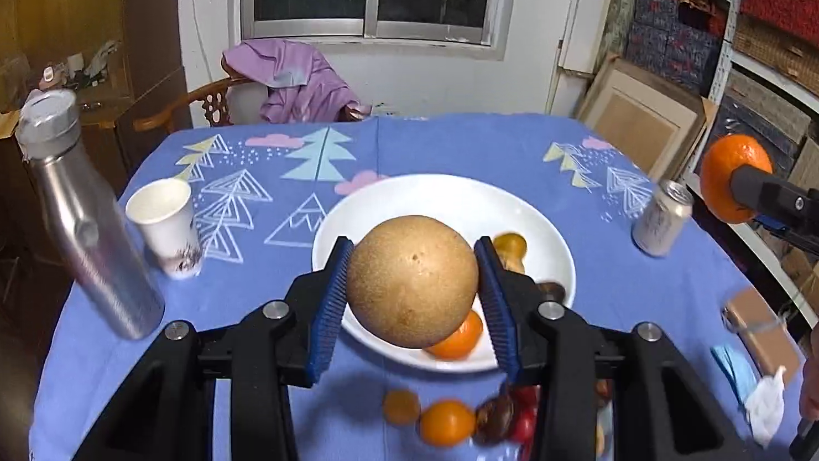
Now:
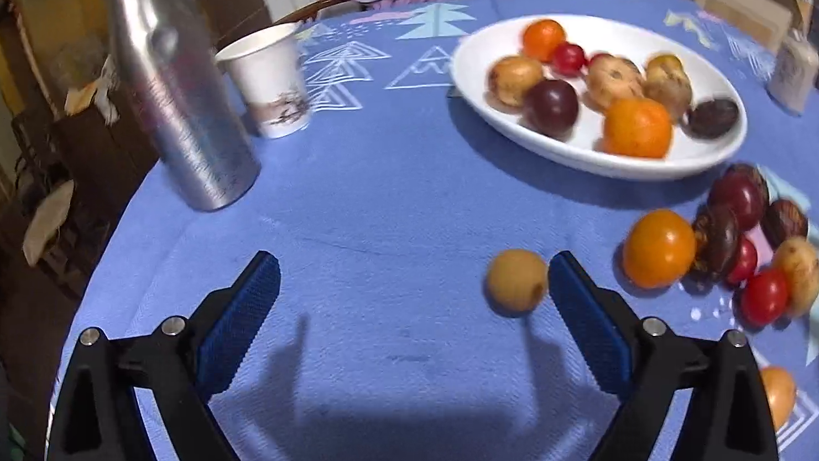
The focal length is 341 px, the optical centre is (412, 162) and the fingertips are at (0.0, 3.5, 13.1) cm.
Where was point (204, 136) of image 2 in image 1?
[124, 294]
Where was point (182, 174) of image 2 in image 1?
[108, 313]
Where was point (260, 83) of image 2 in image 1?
[163, 242]
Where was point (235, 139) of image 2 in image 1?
[146, 292]
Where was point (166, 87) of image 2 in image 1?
[93, 263]
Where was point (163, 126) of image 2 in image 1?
[92, 286]
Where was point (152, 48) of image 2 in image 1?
[80, 235]
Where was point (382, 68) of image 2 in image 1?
[264, 215]
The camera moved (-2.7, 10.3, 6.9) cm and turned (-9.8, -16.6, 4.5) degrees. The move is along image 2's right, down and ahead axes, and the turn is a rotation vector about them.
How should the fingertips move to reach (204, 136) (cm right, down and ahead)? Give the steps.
Match in image 1: (124, 294)
Lens distortion: too large to triangulate
Depth ≈ 19.5 cm
Right of the camera ≈ -13.7 cm
Down from the camera ≈ -1.7 cm
Offset = (right, down, depth) − fingertips = (-13.7, -1.7, 19.5) − (0.0, 3.5, 13.1) = (-13.7, -5.2, 6.4) cm
Would the fingertips close on that exact spot? no
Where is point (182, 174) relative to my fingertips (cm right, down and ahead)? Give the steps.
Match in image 1: (108, 313)
Lens distortion: too large to triangulate
Depth ≈ 19.8 cm
Right of the camera ≈ -16.0 cm
Down from the camera ≈ 0.8 cm
Offset = (right, down, depth) − fingertips = (-16.0, 0.8, 19.8) − (0.0, 3.5, 13.1) = (-16.0, -2.7, 6.7) cm
Would the fingertips close on that exact spot? no
